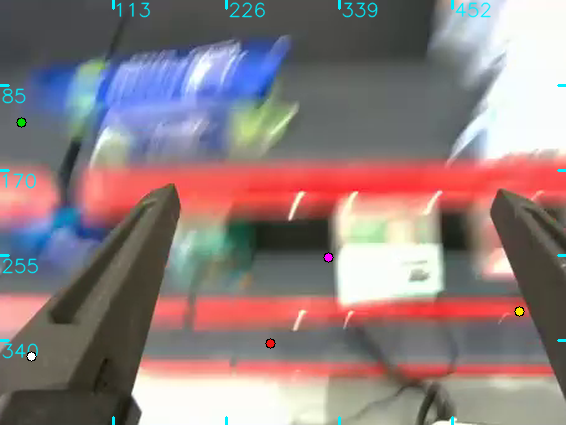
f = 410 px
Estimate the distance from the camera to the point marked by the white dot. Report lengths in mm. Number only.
74

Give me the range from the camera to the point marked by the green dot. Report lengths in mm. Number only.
432

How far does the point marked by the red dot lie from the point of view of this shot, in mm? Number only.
990

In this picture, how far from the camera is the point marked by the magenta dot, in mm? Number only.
726

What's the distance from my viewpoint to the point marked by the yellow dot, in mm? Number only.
677

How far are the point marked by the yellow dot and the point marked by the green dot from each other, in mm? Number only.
768

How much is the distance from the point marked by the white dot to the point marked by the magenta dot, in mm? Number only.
667

